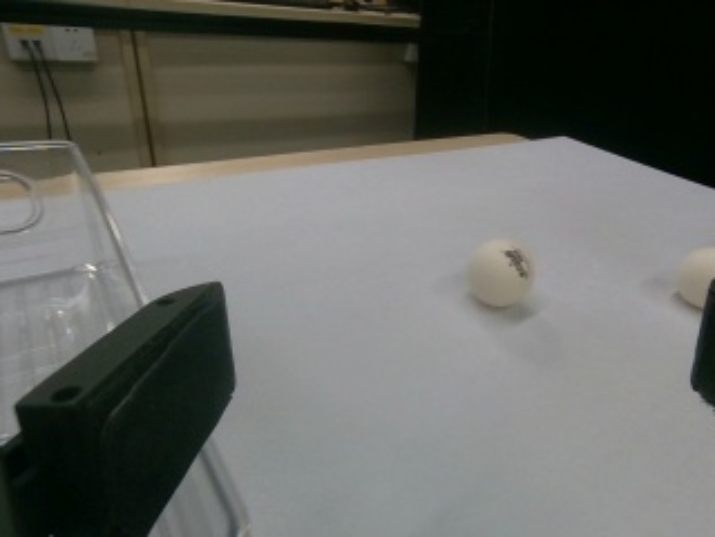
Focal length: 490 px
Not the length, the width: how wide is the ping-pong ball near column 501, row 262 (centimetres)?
3.5 cm
